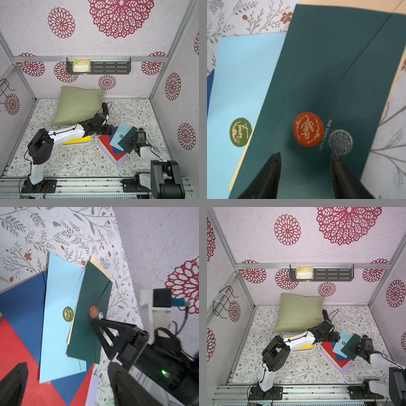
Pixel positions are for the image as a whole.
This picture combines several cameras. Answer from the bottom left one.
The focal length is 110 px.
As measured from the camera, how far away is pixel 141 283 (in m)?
0.508

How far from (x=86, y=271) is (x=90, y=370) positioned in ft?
0.712

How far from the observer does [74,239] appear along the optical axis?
10.14 inches

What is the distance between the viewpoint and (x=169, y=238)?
1.406 feet

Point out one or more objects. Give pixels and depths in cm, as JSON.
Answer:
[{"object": "cream envelope", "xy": [100, 265], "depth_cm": 31.9}]

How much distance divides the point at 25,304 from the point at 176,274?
0.478 meters

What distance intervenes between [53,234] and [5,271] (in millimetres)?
124

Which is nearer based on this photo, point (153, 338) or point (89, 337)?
point (153, 338)

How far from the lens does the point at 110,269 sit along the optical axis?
14.18 inches

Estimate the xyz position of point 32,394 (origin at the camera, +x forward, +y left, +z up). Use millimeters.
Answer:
(155, 104, -131)

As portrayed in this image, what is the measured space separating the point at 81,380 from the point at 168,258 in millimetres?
449

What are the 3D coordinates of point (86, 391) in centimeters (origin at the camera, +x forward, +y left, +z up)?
(24.0, 2.8, -17.1)

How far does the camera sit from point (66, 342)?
21.1 cm

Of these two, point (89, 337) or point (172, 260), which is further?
point (172, 260)

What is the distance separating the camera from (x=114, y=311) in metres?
0.353

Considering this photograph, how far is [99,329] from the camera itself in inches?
10.11

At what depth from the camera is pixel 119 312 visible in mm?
373

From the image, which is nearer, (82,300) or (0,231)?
(0,231)
